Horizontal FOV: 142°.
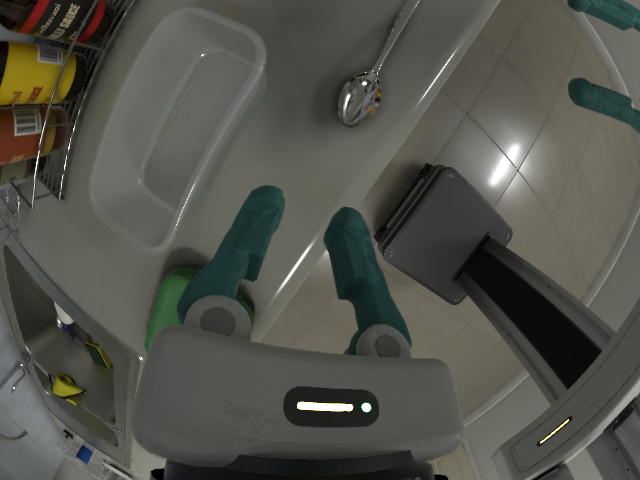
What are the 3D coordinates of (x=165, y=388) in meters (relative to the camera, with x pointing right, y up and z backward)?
(-0.026, -0.025, -0.033)

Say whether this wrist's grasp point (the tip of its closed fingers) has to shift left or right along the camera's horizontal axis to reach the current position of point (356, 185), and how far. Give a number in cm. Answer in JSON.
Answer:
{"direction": "right", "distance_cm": 3.5}

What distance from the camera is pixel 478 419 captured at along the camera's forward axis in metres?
1.55

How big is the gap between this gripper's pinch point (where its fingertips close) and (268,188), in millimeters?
25

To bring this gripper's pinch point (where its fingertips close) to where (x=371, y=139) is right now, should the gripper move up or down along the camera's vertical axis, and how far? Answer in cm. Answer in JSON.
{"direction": "up", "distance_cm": 6.5}

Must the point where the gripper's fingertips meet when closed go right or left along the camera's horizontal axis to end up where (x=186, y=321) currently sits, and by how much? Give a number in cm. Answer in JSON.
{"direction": "left", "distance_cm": 2.7}

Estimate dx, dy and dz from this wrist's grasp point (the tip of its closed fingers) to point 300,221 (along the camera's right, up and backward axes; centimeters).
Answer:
(-0.9, 0.4, -8.4)

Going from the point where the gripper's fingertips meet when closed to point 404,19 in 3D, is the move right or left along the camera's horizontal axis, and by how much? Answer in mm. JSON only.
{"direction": "right", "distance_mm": 73}

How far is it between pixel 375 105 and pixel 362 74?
0.03 metres

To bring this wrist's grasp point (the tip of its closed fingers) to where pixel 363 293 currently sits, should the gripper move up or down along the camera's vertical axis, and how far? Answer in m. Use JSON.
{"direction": "down", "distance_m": 0.031}

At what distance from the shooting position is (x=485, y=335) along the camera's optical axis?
1.33 meters

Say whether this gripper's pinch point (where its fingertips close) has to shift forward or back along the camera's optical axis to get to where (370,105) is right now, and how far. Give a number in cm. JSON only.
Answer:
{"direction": "forward", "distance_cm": 4.8}

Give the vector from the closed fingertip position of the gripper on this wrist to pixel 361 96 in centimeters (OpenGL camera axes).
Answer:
(3.8, 9.5, -4.7)

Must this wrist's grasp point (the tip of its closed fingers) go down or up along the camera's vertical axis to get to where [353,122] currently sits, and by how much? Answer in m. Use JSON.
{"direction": "up", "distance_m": 0.074}

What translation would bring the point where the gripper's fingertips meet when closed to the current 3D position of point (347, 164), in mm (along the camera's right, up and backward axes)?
(28, 46, -68)

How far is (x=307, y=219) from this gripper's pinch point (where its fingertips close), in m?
0.08

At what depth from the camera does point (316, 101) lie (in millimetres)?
174

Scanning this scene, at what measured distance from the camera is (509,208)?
41.37 inches

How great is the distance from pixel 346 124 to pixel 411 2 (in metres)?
0.13

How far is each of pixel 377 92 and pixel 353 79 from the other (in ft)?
0.07
